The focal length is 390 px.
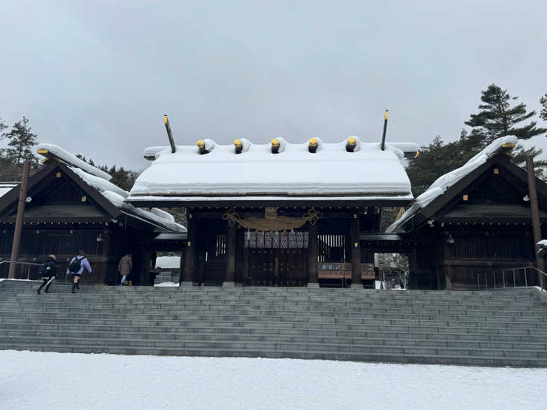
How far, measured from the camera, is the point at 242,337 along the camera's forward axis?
9411mm

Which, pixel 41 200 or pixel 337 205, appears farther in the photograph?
pixel 41 200

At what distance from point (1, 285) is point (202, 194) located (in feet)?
25.2

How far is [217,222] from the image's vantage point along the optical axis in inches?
699

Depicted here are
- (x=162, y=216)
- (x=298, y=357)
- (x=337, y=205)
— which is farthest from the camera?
(x=162, y=216)

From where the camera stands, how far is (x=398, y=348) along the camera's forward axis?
8.69m

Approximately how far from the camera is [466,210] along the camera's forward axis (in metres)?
15.8

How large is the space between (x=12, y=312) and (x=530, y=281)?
59.7 feet

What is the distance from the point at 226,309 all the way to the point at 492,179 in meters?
12.5

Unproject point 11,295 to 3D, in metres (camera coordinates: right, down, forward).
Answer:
(-8.60, 2.96, 12.82)

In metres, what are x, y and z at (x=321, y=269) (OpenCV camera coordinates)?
(2.03, 2.70, 16.16)

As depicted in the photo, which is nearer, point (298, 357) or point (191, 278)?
point (298, 357)

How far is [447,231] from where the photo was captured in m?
16.0

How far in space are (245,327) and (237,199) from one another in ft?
21.7

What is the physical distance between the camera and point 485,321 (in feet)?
33.0

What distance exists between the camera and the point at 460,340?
907 cm

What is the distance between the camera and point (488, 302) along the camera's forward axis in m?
11.4

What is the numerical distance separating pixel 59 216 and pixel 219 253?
23.2 feet

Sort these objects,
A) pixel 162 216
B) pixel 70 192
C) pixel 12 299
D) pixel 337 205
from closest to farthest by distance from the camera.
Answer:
pixel 12 299 < pixel 337 205 < pixel 70 192 < pixel 162 216

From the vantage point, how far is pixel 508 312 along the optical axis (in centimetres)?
1059

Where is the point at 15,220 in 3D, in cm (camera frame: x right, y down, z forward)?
(-1126, 68, 1711)

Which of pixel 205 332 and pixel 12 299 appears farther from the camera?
pixel 12 299

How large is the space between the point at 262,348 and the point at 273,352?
356mm
